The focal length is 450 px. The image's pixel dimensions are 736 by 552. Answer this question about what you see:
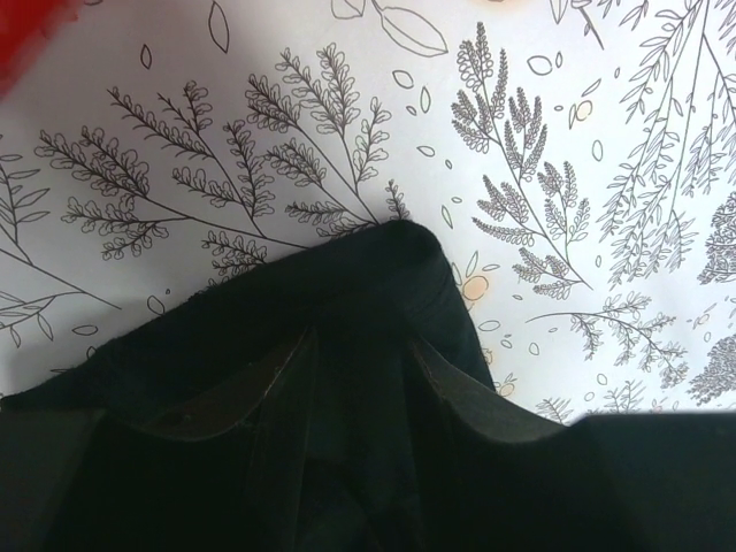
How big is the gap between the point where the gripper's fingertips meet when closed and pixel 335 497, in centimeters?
7.8

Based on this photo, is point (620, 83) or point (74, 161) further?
point (620, 83)

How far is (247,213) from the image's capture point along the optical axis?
125 millimetres

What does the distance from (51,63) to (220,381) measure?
9.6cm

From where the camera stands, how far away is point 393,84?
0.391 ft

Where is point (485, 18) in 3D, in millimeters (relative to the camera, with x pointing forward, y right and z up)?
(117, 33, 69)

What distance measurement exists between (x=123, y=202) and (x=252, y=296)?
0.044 m

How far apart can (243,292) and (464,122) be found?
0.082 m

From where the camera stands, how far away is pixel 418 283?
5.78 inches

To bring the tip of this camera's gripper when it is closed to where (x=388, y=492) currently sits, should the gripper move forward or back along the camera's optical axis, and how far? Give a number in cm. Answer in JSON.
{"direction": "forward", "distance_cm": 3.8}

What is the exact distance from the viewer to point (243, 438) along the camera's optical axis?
60 millimetres

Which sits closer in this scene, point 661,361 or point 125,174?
point 125,174

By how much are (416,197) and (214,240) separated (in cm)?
6.1

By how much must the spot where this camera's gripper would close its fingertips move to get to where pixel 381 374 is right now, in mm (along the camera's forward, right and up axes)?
(10, 9, -15)

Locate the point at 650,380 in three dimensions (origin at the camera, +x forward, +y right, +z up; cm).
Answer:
(23.4, 15.3, -5.2)

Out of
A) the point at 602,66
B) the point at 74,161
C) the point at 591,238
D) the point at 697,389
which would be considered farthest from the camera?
the point at 697,389

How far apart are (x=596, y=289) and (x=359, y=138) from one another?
12.3cm

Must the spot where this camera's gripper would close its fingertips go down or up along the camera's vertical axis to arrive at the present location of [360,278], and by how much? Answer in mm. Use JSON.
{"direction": "up", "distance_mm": 18}

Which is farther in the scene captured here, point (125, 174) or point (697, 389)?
point (697, 389)

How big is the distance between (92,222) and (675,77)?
18.0 cm

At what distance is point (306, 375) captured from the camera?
0.398 feet

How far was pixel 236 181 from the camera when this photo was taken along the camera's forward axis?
0.120m

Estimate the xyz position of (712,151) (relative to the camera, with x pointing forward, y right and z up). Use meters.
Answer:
(0.165, 0.131, 0.048)

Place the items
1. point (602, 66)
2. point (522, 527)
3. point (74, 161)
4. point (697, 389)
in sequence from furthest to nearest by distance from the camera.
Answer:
1. point (697, 389)
2. point (602, 66)
3. point (74, 161)
4. point (522, 527)

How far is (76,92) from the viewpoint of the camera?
0.328 ft

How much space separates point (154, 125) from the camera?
0.353 ft

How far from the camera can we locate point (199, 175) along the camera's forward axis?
0.382 ft
